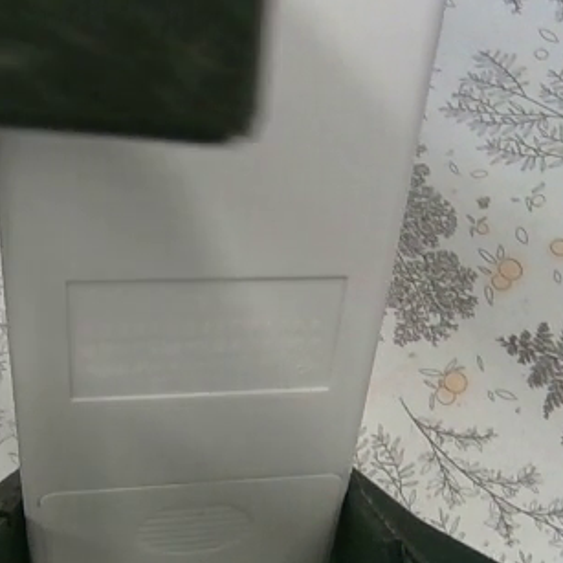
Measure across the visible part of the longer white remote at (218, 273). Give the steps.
True span ≈ 5.3 cm
Endpoints: (0, 231), (384, 306)
Span in the image = sqrt((384 - 0)^2 + (306 - 231)^2) = 391 px
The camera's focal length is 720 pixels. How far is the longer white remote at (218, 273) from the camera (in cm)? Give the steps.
Distance from the camera = focal length * true span / span in the image = 720 * 5.3 / 391 = 9.8 cm
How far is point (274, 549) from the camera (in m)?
0.121
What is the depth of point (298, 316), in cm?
10.0
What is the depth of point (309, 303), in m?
0.099
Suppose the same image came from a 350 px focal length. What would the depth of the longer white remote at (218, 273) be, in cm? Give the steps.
Distance from the camera = focal length * true span / span in the image = 350 * 5.3 / 391 = 4.7 cm
